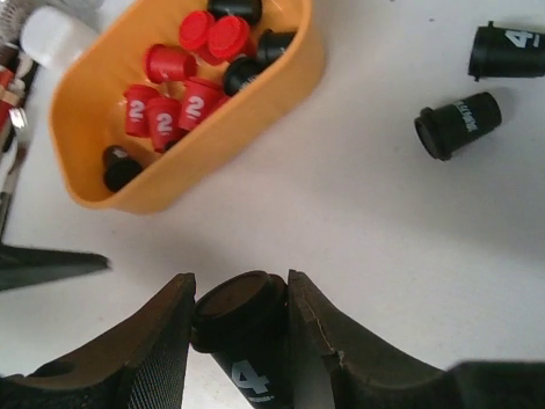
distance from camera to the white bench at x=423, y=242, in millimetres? 299 millimetres
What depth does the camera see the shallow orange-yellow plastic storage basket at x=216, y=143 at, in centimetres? 34.8 centimetres
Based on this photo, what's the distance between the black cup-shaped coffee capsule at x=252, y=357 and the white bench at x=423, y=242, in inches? 7.6 inches
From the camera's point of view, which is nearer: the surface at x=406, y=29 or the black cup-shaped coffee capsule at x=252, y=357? the black cup-shaped coffee capsule at x=252, y=357
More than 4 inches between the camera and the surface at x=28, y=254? yes
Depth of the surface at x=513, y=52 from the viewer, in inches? 11.2 inches
